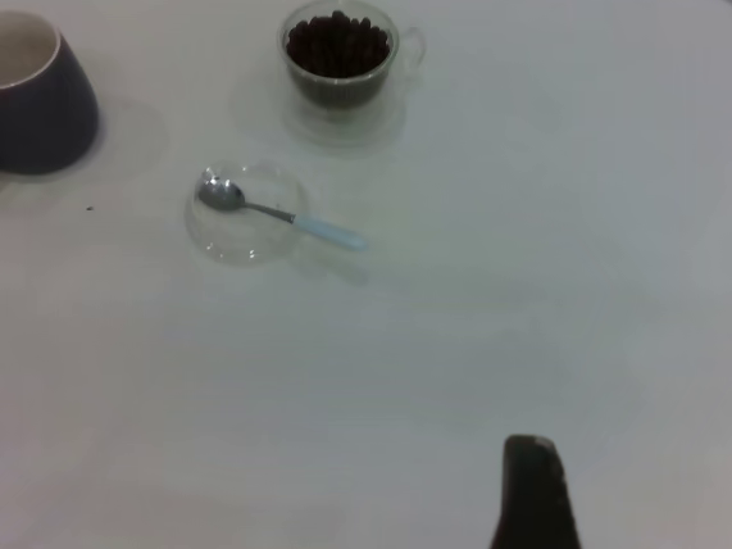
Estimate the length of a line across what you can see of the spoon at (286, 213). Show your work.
True span ≈ 12.5 cm
Opposite edges: (197, 187), (358, 234)
Apparent span = √((358 - 197)² + (234 - 187)²) = 168 px
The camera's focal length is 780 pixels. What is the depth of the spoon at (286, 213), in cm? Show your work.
Depth = focal length × true span / apparent span = 780 × 12.5 / 168 = 58.0 cm
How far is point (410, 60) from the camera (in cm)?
66.3
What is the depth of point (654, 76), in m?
0.672
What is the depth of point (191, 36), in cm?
66.0
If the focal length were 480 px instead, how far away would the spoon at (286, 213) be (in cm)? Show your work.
Depth = focal length × true span / apparent span = 480 × 12.5 / 168 = 35.7 cm
